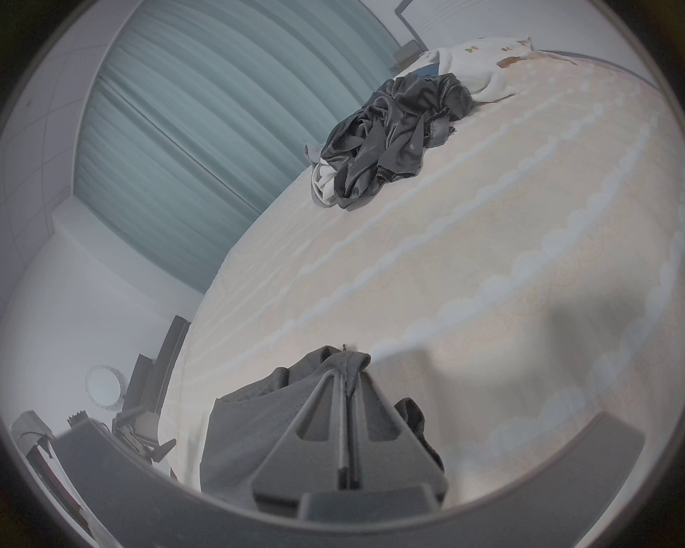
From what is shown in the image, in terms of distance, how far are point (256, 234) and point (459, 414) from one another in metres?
0.904

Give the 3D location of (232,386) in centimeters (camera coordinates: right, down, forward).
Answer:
(-17.0, 17.3, 23.4)

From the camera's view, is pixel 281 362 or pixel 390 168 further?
pixel 390 168

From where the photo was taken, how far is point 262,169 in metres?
1.289

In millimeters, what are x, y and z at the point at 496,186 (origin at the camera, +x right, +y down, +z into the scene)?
(137, -78, 124)

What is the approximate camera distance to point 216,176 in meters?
1.254

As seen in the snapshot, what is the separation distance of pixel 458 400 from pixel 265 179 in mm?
1673

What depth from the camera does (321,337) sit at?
0.561 ft

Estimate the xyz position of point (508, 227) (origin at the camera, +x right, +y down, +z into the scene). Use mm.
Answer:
(120, -34, 103)

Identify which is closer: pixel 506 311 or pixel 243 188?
pixel 506 311

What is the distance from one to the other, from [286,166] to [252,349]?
4.756 feet

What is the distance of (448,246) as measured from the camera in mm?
132

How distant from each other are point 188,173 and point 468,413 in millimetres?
2004

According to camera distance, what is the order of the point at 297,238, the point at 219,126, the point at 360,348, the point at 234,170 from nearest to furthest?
the point at 360,348, the point at 297,238, the point at 219,126, the point at 234,170

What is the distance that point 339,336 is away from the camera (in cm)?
15.7

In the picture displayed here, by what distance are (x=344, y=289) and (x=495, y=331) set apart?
0.135 m

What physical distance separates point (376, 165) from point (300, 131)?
129.5 cm

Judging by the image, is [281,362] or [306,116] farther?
[306,116]

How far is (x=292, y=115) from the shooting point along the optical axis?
103.6 centimetres

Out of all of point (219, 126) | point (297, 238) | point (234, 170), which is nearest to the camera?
point (297, 238)

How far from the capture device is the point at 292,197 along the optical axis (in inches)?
28.88

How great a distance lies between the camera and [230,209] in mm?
1485

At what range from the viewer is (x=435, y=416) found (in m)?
0.080
